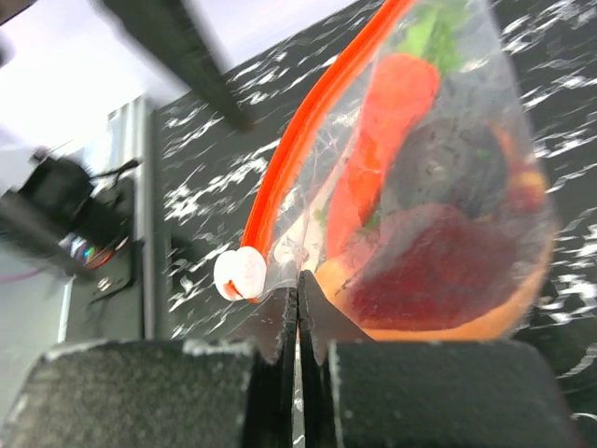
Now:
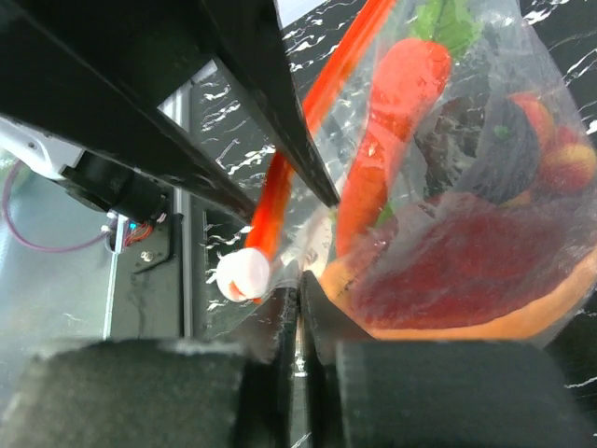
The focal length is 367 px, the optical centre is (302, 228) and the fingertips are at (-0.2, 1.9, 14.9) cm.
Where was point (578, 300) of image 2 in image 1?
[524, 313]
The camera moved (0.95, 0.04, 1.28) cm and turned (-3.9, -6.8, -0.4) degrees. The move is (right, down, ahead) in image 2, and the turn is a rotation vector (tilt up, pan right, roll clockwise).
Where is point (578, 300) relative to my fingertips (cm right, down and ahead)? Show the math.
Match in image 1: (524, 313)
Lens distortion: small
With the camera's turn undone = (524, 313) rotated by (3.9, 6.8, 0.4) degrees = (584, 295)
Shift in x = 584 - 578 = 6 px, too small to triangulate
Estimated depth ~ 25.5 cm
Right of the camera ~ 19.5 cm
Down from the camera ~ 5.1 cm
Offset = (right, down, depth) - fingertips = (19.5, 5.1, 25.5) - (-0.2, 1.9, 14.9) = (19.7, 3.2, 10.6) cm
Between the fingers? no
